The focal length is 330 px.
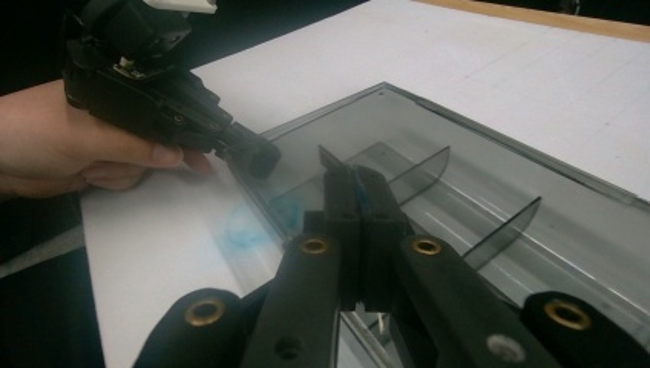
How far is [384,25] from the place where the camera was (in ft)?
1.480

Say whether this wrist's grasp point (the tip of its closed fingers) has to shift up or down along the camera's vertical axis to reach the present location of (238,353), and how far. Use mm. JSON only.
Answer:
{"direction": "down", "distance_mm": 21}

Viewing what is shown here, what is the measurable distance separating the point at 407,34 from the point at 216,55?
263mm

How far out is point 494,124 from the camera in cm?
25.9

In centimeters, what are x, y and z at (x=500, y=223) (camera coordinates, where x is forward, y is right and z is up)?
(19.1, 10.2, -2.3)

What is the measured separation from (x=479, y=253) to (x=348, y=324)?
0.249 feet

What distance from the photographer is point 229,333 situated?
0.053 m

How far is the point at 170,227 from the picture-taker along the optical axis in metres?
0.226

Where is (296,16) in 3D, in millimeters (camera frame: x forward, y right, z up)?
(514, -43, 260)

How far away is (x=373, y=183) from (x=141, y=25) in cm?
16.7

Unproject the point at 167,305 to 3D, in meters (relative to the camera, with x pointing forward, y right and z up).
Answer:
(0.182, -0.086, -0.067)

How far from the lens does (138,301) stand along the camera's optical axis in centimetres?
18.7

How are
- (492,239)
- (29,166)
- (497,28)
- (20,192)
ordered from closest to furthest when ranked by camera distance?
1. (492,239)
2. (29,166)
3. (20,192)
4. (497,28)

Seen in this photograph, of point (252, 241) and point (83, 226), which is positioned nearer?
point (252, 241)

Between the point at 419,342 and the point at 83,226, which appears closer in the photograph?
the point at 419,342

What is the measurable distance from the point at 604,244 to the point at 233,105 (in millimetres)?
314

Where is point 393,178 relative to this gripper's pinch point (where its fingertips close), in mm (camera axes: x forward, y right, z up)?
(117, 39, 10)

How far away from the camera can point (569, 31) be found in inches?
14.25

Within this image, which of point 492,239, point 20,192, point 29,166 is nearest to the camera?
point 492,239

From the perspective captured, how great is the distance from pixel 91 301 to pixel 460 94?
0.321 metres

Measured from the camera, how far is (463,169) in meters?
0.228

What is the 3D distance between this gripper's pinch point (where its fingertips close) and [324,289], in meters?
0.055

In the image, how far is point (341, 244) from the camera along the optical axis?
3.14 inches

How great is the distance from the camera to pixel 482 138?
24.9cm

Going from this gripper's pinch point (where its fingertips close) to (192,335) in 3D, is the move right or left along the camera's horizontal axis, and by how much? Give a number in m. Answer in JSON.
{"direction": "left", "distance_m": 0.030}

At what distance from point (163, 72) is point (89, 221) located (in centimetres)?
12.4

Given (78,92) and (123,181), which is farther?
(123,181)
